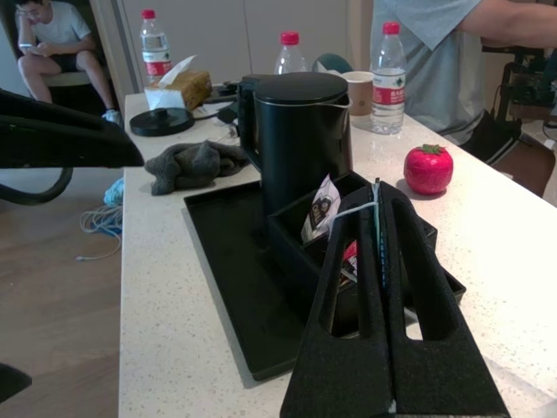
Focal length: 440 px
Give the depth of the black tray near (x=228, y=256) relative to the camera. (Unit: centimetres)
around 58.7 centimetres

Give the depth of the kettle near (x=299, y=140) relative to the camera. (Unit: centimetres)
around 54.4 centimetres

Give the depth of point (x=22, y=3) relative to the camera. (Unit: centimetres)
around 313.5 centimetres

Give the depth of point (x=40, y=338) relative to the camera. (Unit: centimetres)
around 171.8 centimetres

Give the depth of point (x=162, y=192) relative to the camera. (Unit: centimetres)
around 75.8 centimetres

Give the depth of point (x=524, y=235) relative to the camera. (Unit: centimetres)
around 55.1 centimetres

